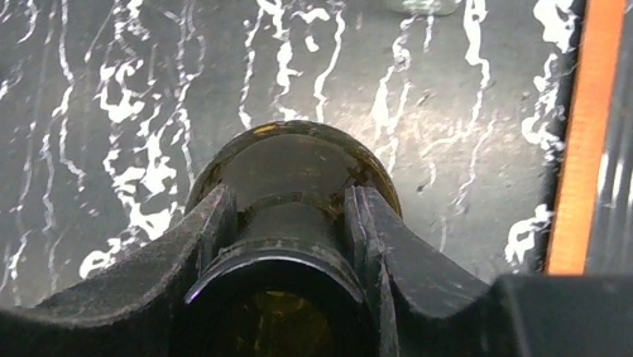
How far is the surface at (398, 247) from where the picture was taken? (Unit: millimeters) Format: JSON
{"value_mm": 98}
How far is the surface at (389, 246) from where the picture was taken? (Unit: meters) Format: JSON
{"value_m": 0.098}
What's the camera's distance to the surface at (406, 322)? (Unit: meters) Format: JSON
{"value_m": 0.068}
